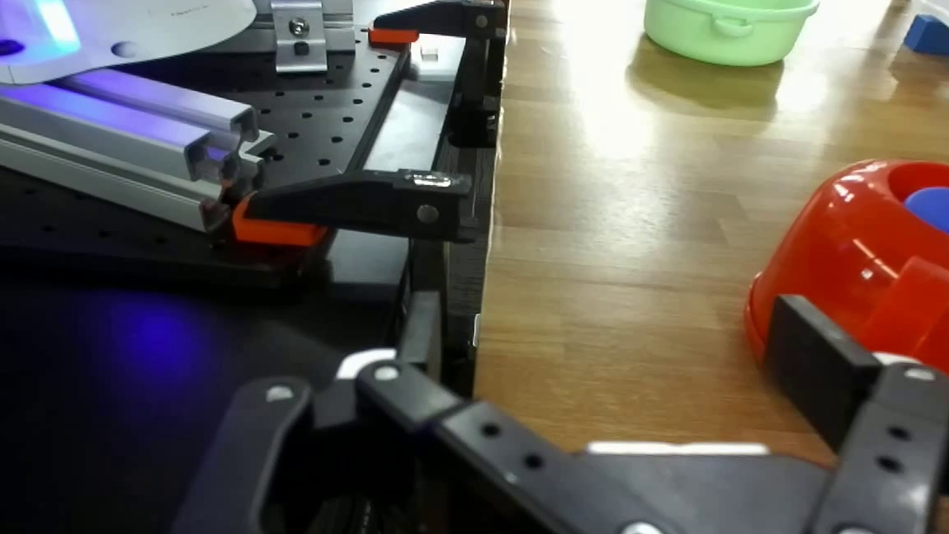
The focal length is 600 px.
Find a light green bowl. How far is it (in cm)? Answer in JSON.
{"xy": [727, 13], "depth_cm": 50.3}
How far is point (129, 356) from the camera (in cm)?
23.3
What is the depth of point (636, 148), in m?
0.407
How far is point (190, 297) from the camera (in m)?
0.259
